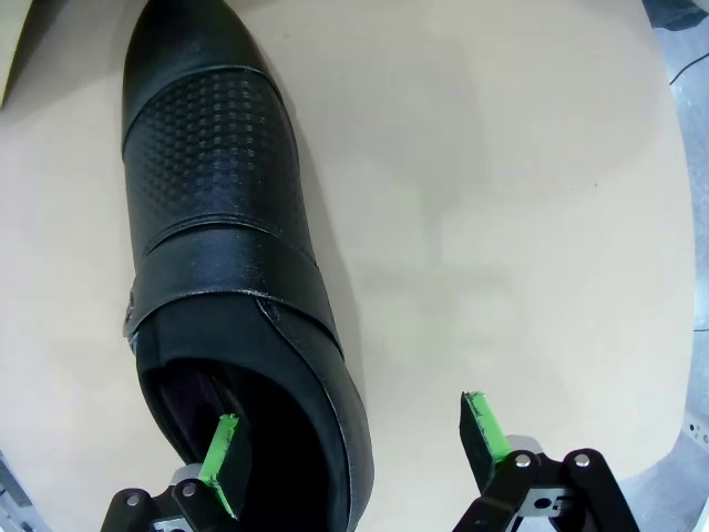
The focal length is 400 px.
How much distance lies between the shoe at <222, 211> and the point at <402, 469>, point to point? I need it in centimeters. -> It comes to 19.1 cm.
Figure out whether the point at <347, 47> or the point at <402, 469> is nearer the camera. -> the point at <347, 47>
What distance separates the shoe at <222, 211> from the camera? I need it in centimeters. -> Maybe 12.4 cm.
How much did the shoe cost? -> Can't tell from the photo.
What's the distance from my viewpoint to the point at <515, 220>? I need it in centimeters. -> About 19.6 cm.
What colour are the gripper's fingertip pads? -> Bright green.
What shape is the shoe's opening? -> Roughly oval.
